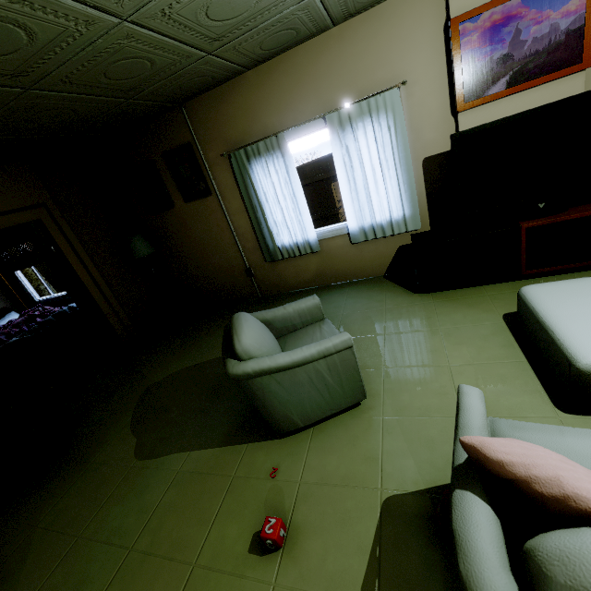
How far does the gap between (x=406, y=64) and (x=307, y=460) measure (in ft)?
12.2

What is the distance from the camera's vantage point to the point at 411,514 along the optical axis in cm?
153

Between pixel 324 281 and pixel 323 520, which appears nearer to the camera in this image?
pixel 323 520

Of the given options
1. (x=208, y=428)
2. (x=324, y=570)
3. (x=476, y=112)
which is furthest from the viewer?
(x=476, y=112)

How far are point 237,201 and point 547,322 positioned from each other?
365 centimetres

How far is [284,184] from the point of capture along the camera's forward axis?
3818 mm

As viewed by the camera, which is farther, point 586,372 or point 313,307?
point 313,307

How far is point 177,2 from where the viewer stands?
1.77 m

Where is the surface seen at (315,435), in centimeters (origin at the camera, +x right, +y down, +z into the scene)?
(14, 101, 214)

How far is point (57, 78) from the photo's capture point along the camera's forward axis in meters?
2.13

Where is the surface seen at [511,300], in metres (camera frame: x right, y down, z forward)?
(2.03, 0.05, 2.78)

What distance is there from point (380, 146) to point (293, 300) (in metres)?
2.24

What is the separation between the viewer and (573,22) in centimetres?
245

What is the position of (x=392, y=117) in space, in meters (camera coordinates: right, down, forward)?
(1.05, -1.91, 3.18)

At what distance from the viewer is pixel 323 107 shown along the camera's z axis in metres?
3.35

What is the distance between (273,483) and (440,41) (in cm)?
407

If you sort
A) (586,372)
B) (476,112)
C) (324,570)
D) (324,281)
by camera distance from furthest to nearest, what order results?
(324,281) > (476,112) > (586,372) > (324,570)

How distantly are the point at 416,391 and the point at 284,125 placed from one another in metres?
3.23

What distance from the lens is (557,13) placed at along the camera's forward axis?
8.02 ft

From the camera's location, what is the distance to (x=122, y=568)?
1.75m

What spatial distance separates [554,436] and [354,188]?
310cm

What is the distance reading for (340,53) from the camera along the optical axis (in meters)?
3.07

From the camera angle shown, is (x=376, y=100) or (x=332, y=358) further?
(x=376, y=100)
